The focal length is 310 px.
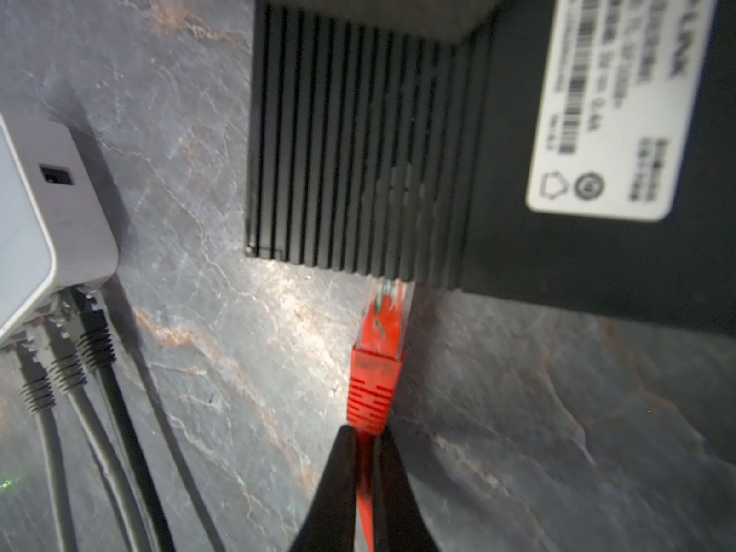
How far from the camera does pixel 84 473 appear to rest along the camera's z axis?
164mm

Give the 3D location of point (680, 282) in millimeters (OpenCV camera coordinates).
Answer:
(49, 1, 50)

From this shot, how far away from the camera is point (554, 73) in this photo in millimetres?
52

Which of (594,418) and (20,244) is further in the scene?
(20,244)

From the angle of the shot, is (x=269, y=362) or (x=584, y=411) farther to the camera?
(x=269, y=362)

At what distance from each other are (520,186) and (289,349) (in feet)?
0.278

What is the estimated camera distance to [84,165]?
0.134 m

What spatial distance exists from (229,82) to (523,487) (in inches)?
5.77

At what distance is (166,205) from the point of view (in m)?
0.120

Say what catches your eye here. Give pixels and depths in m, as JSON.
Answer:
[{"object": "white box", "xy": [6, 229], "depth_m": 0.121}, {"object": "plug", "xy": [381, 329], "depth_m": 0.080}]

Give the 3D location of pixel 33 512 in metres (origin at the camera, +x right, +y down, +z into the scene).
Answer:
(-0.204, 0.135, 0.190)

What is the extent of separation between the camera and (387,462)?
7.8 centimetres

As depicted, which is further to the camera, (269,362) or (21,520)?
(21,520)

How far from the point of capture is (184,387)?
0.421 ft

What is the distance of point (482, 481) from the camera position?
0.090 m

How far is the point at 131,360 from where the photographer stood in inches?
5.45

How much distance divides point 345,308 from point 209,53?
95 millimetres

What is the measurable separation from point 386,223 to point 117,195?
0.130m
